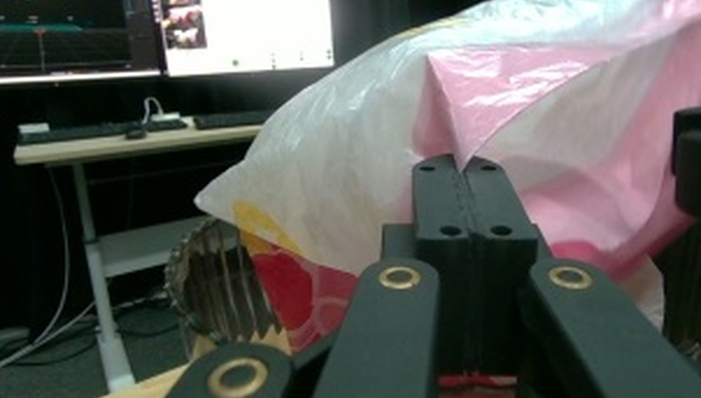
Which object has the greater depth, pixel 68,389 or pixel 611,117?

pixel 68,389

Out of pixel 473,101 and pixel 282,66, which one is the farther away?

pixel 282,66

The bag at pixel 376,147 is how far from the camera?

147 mm

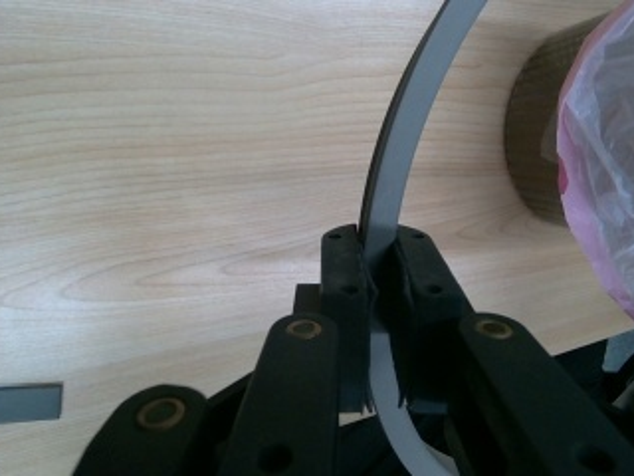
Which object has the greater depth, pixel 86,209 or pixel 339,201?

pixel 339,201

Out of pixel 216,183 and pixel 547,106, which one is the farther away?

pixel 547,106

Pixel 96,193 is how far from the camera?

243 mm

